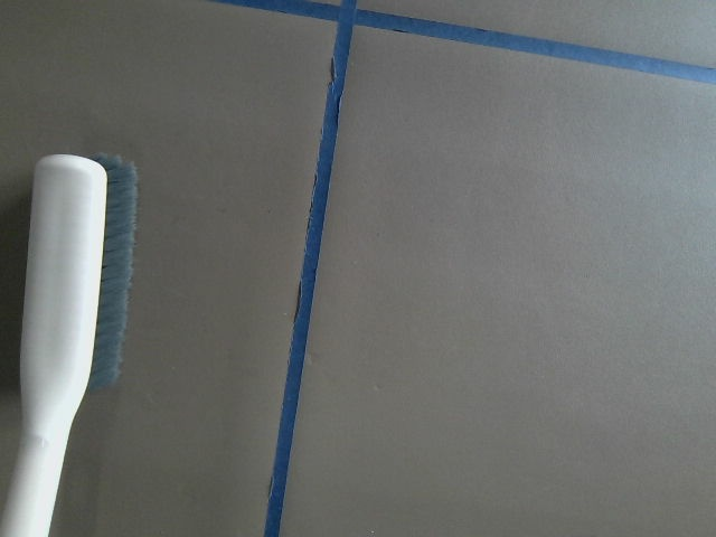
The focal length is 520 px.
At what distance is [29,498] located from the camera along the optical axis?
29.0 centimetres

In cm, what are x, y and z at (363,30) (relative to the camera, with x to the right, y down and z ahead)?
(0.2, -15.5, 33.9)

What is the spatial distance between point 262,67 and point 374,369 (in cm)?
21.4

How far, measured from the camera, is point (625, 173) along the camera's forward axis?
0.352 metres

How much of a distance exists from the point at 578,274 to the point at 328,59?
222mm

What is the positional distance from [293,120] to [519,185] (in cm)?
15.7

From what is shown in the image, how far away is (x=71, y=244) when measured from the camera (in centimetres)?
30.2

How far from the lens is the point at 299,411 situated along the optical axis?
352 mm

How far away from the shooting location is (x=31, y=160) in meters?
0.337

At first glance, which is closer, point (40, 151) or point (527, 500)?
point (40, 151)

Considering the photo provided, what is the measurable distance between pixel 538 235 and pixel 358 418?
0.575ft

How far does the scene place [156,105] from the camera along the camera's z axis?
337mm

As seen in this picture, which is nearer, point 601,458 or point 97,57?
point 97,57

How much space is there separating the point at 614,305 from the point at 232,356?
26.4cm

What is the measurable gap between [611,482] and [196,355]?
11.89 inches

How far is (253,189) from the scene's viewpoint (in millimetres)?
343

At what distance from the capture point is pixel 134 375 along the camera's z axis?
0.348 meters

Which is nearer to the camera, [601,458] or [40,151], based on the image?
[40,151]

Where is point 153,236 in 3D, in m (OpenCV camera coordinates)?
(-0.136, -0.020, 0.343)

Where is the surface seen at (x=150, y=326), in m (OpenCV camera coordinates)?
(-0.140, 0.040, 0.347)

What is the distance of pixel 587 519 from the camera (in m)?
0.364
